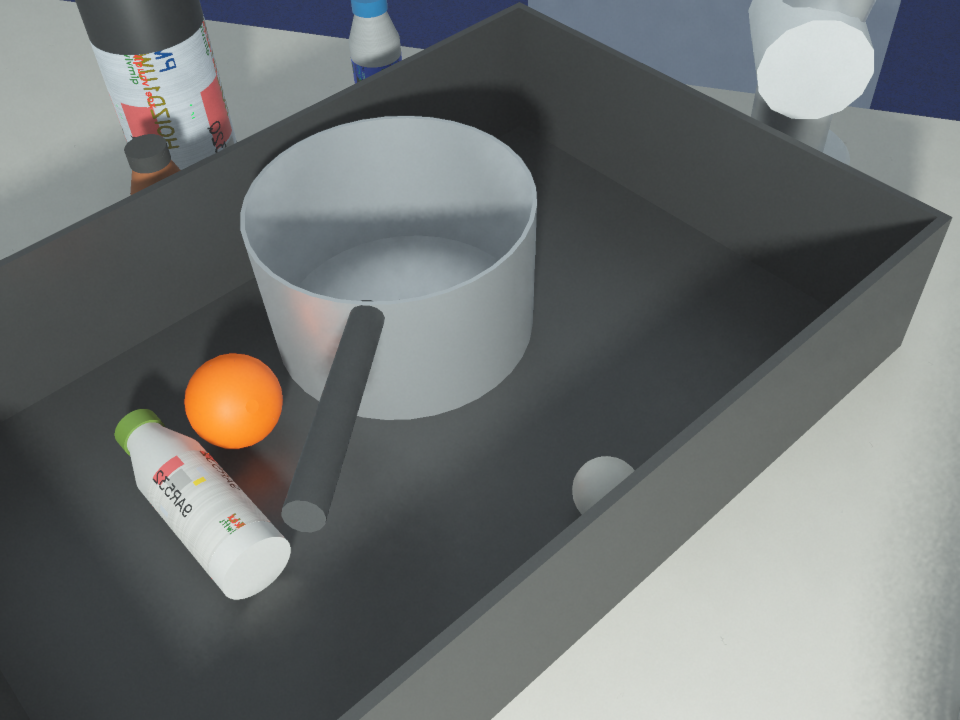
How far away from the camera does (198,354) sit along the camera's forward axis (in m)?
0.735

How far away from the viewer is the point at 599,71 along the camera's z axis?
79.6 cm

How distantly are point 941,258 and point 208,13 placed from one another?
2.548 meters

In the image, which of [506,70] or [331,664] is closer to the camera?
[331,664]

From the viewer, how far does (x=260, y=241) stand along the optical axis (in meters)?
0.699

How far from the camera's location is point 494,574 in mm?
601

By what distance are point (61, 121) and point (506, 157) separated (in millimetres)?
502

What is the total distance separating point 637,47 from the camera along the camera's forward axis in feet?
7.577

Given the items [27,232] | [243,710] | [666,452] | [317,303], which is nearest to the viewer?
[666,452]

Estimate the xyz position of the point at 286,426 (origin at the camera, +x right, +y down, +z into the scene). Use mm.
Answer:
(-135, 46, 685)

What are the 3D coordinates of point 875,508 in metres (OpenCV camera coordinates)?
(0.251, 0.094, 0.625)

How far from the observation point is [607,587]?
0.557m

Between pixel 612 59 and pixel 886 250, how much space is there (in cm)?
25.9

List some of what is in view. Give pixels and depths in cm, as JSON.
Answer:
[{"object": "pot", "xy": [390, 245], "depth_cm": 80.3}]

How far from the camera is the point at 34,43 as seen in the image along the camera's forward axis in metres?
1.059

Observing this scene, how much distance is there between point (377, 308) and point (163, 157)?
22.9 centimetres

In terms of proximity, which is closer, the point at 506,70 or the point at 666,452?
the point at 666,452

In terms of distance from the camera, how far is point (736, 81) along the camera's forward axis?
229.4cm
